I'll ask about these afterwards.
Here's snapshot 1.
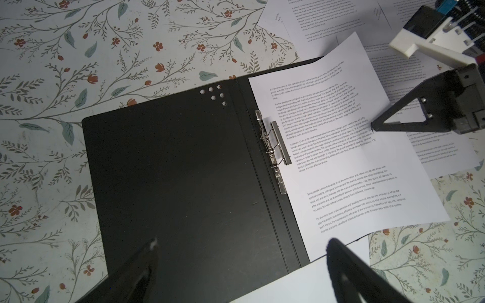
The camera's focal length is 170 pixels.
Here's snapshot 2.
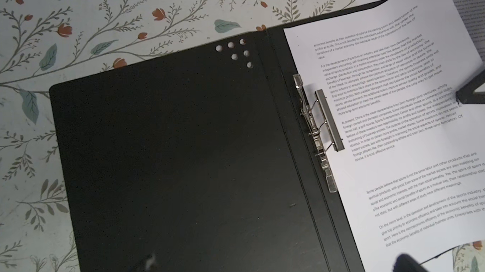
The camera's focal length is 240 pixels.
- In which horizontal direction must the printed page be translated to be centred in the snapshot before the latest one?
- Left
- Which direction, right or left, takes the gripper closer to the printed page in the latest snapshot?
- Right
